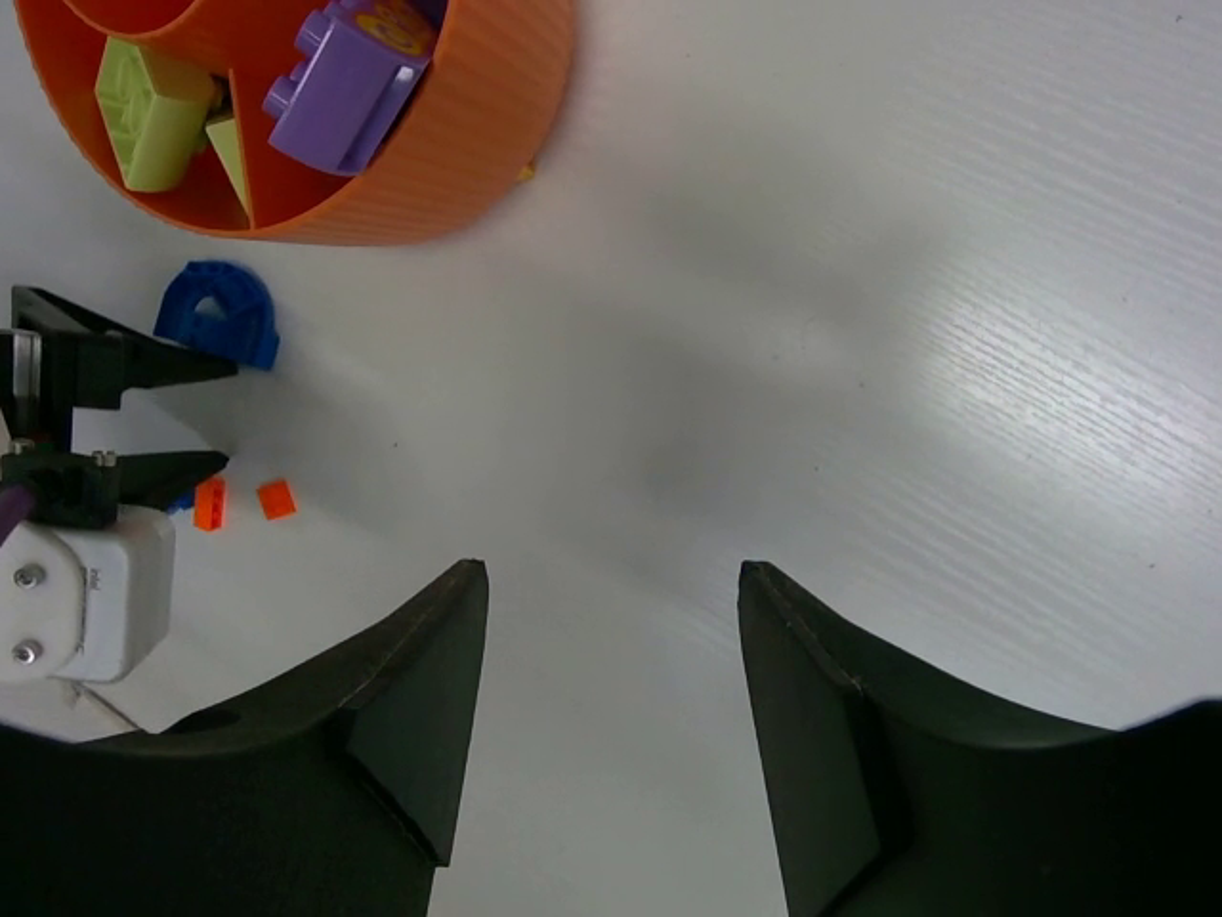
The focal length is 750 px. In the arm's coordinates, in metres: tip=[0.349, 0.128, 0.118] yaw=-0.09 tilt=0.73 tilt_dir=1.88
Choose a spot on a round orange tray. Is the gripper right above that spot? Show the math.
Round orange tray: pixel (485, 104)
Going straight down, the gripper lands at: (734, 460)
Offset right in the picture ≈ -0.057 m
Offset up in the picture ≈ 0.108 m
Picture right, in the arm's axes = (cos(yaw), sin(yaw)) = (cos(-0.09), sin(-0.09)) = (0.996, -0.090)
Picture up, in the arm's axes = (-sin(yaw), cos(yaw)) = (0.090, 0.996)
Move = offset right × picture right + offset up × picture up = -0.057 × (0.996, -0.090) + 0.108 × (0.090, 0.996) = (-0.047, 0.113) m
Target = tip + move = (0.349, 0.128) + (-0.047, 0.113) = (0.302, 0.241) m
Distance to move = √((-0.047)² + 0.113²) = 0.122 m
Lined up (within 0.02 m)? 0.122 ≥ 0.02, so no
